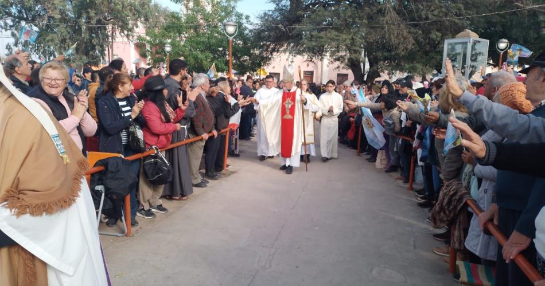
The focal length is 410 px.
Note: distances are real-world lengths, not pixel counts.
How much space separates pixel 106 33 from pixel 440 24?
69.8ft

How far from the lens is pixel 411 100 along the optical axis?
325 inches

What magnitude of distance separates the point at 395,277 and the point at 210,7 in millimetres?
23458

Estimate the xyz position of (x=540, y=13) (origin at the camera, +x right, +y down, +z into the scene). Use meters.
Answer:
(13.14, -6.35, 19.92)

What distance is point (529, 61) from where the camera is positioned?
2214 cm

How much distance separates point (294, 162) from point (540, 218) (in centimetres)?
646

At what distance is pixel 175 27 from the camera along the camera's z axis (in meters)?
23.8

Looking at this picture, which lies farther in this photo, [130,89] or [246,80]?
[246,80]

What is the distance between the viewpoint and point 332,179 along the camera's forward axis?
7555mm

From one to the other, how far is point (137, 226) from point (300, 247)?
1965 mm

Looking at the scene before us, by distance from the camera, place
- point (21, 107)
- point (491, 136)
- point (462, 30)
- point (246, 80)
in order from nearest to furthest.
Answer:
point (21, 107), point (491, 136), point (246, 80), point (462, 30)

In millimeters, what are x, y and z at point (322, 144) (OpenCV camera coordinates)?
(1146, 26, 9281)

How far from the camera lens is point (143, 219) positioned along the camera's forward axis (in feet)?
16.7

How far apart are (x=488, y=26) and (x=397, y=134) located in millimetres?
18645

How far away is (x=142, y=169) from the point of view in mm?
5051

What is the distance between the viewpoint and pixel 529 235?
2129 mm

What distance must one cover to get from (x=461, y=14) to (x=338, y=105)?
13014mm

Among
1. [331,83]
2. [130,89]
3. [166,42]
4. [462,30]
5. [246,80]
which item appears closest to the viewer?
[130,89]

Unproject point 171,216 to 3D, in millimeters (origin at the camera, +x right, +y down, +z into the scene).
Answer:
(-1294, 951, 5227)

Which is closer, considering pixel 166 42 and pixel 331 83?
pixel 331 83

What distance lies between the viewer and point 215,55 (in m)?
23.9

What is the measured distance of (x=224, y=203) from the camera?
5852mm

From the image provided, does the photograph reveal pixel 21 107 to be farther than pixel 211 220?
No
